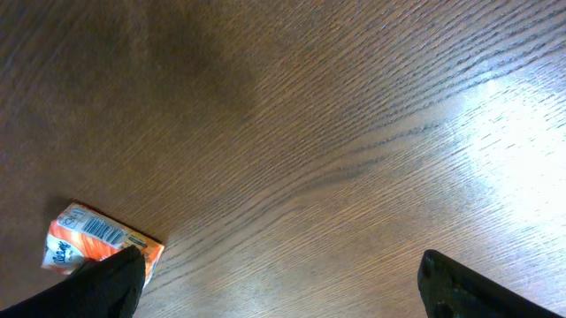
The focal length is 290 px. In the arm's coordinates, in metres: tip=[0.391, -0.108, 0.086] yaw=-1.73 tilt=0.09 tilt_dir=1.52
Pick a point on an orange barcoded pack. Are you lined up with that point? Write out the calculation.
Orange barcoded pack: pixel (87, 237)
Where the gripper would land: (294, 151)
Gap right in the image ≈ -0.142 m
Gap up in the image ≈ -0.062 m
Image right, in the arm's axes = (cos(yaw), sin(yaw)) = (cos(-1.73), sin(-1.73)) = (-0.159, -0.987)
Image up, in the arm's axes = (-sin(yaw), cos(yaw)) = (0.987, -0.159)
Move = gap right × image right + gap up × image up = -0.142 × (-0.159, -0.987) + (-0.062) × (0.987, -0.159) = (-0.039, 0.150) m
Goal = tip + move = (0.391, -0.108) + (-0.039, 0.150) = (0.352, 0.042) m
Length of the move = √((-0.039)² + 0.150²) = 0.155 m
Lined up (within 0.02 m)? 0.155 ≥ 0.02, so no
